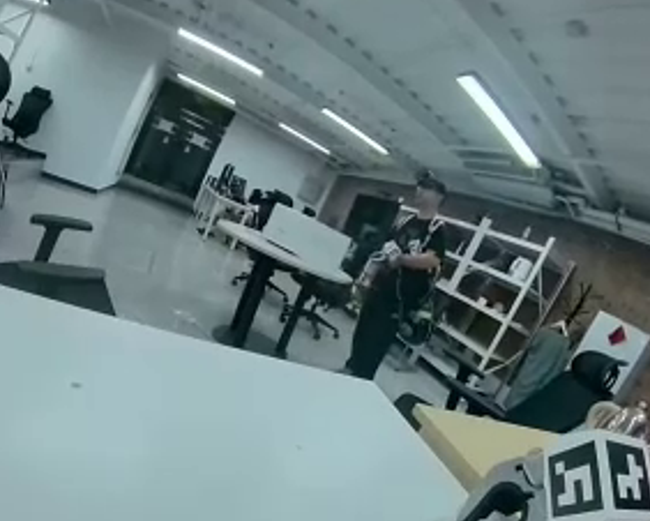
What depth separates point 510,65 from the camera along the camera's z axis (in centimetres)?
235.7

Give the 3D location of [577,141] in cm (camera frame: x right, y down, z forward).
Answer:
(220.1, -125.7, 276.4)

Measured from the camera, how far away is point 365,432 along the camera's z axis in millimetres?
443

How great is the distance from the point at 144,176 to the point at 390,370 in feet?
18.212

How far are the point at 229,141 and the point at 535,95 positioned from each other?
4830 mm

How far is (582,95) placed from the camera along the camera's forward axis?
2321mm

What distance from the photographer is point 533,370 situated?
9.003 ft

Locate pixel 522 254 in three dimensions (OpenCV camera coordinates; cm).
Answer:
(219.1, -16.4, 361.8)

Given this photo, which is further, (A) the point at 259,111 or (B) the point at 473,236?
(A) the point at 259,111

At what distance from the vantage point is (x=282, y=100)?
586.7 centimetres

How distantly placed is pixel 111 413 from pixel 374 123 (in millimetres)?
5568

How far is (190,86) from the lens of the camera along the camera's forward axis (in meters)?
6.194

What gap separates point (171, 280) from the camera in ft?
10.909

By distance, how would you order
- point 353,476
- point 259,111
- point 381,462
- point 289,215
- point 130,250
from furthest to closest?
point 259,111, point 130,250, point 289,215, point 381,462, point 353,476

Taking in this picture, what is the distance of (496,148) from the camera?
3895mm

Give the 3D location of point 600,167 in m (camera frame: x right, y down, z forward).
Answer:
(2.629, -1.131, 2.905)

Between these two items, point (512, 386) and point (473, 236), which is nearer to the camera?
point (512, 386)

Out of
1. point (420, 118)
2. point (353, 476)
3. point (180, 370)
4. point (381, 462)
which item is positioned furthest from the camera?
point (420, 118)

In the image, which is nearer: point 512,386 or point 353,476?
point 353,476

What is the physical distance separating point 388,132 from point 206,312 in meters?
3.872

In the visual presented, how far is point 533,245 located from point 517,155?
1.104 m

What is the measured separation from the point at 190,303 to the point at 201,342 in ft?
8.469

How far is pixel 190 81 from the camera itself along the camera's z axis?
19.895 feet
